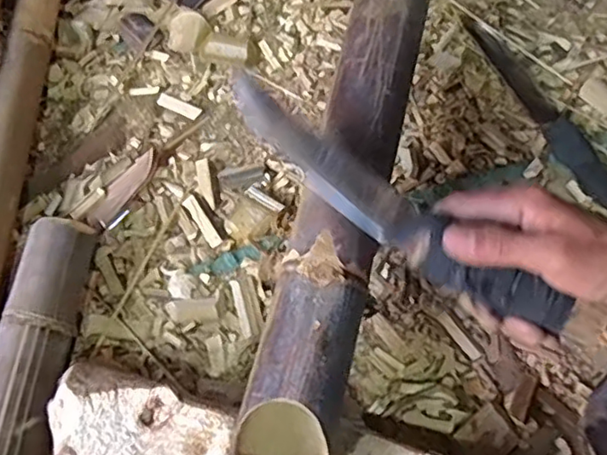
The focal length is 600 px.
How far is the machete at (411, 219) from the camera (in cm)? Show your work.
Edge pixels: (238, 109), (562, 331)
True span ≈ 27.4 cm
Apparent span = sqrt((562 - 238)^2 + (331 - 109)^2) = 393 px
Depth = focal length * true span / apparent span = 600 * 27.4 / 393 = 41.8 cm
